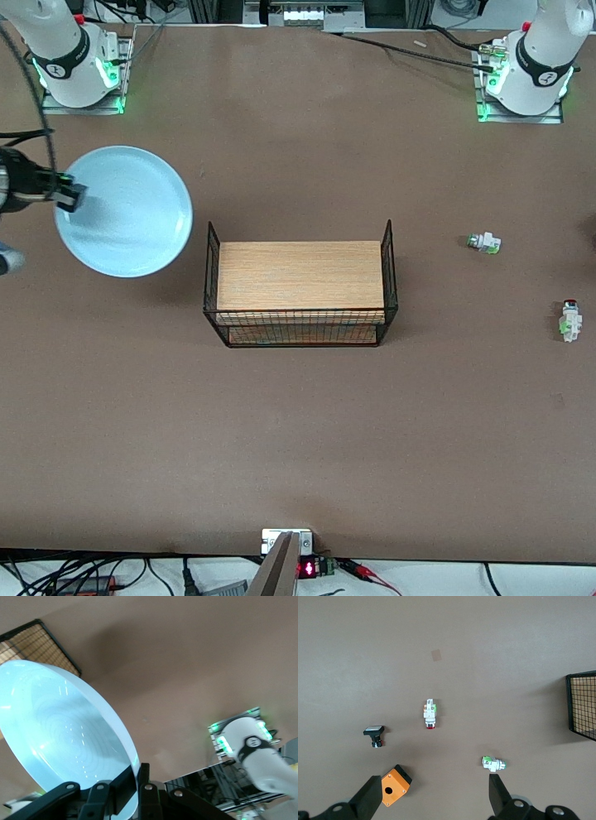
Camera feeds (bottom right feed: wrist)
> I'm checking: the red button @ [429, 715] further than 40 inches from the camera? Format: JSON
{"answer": false}
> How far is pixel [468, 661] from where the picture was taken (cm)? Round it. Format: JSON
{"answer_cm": 50}
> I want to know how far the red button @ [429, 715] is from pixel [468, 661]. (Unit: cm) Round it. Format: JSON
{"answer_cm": 18}
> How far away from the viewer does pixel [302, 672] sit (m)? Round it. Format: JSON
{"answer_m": 0.54}
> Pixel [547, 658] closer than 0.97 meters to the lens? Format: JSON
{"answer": true}
